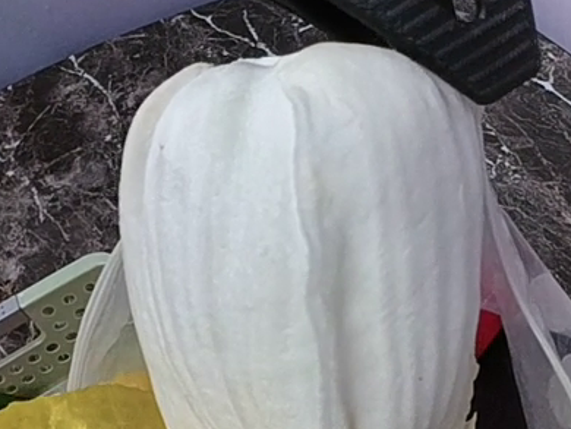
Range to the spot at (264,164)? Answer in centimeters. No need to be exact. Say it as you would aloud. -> seven centimetres
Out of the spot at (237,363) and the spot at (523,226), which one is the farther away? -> the spot at (523,226)
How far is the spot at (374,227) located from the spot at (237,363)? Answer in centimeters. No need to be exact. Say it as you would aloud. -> three centimetres
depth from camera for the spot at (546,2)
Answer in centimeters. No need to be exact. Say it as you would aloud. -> fifty-four centimetres
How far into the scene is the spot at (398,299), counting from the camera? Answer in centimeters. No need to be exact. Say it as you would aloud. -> seven centimetres
